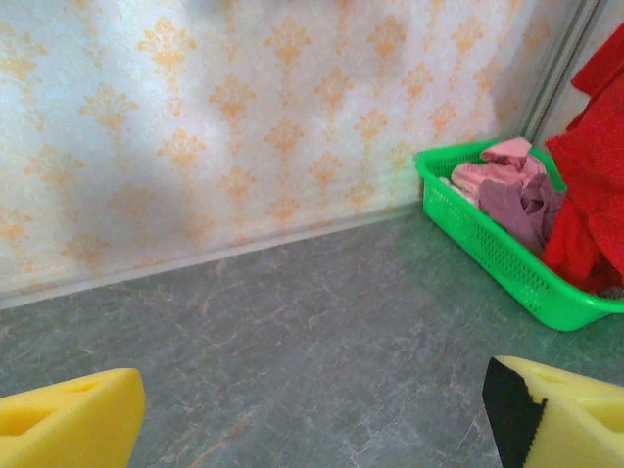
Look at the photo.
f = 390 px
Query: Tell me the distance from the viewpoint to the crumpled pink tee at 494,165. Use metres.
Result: 0.694 metres
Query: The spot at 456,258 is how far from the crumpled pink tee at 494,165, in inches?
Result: 8.2 inches
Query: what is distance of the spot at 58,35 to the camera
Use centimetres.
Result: 36.9 centimetres
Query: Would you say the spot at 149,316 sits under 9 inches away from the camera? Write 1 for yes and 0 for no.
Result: 0
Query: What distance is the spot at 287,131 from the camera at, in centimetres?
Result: 53.9 centimetres
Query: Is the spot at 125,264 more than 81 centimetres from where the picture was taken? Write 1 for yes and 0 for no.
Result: 0
